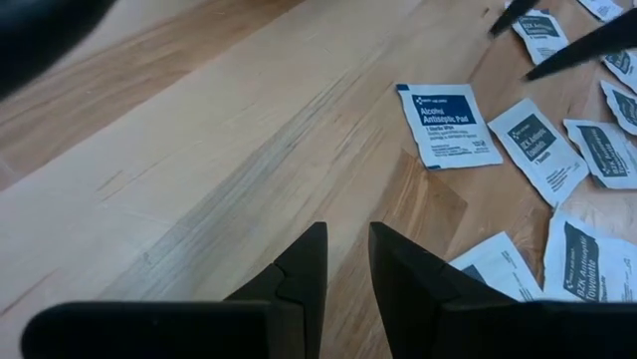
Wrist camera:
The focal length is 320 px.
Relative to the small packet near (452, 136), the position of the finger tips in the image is lower.
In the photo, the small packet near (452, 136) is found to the right of the gripper.
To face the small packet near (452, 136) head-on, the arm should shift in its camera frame up.
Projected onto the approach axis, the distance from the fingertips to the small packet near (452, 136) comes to 7 cm.
